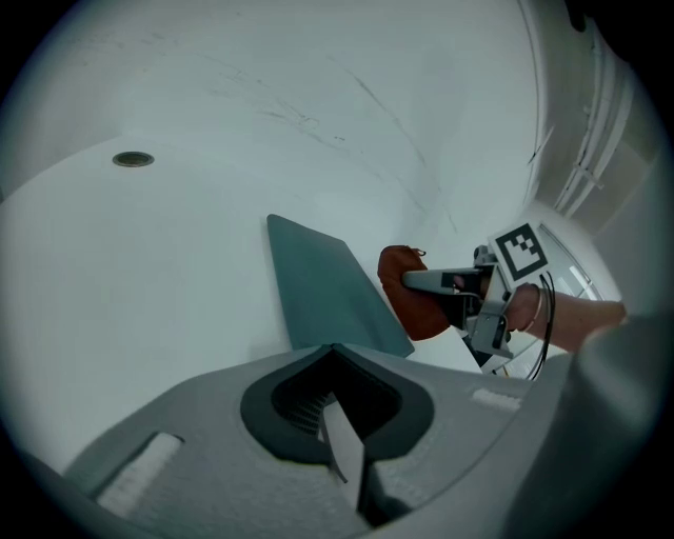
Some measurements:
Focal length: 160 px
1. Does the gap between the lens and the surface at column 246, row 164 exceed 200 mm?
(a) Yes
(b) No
a
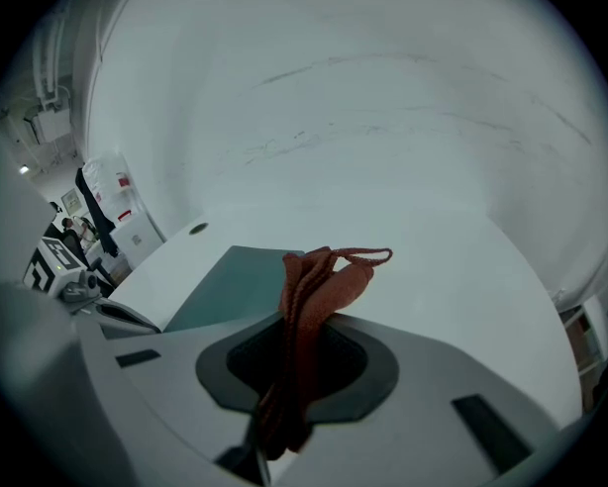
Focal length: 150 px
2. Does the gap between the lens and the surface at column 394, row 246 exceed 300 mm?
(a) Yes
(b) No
b
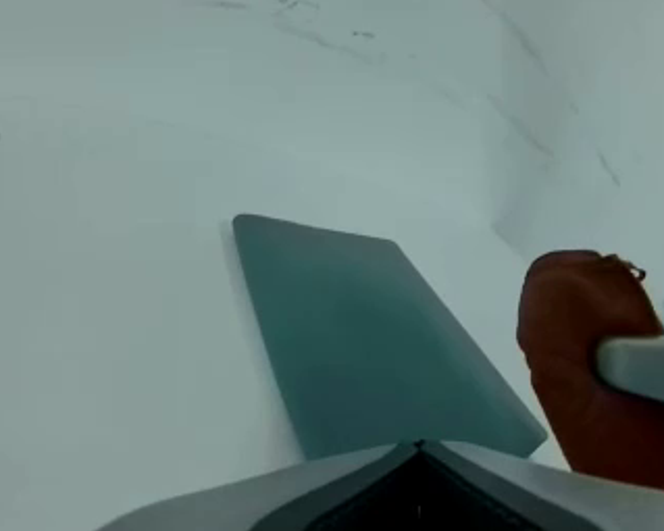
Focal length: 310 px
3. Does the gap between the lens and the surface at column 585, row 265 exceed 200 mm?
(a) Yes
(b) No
b
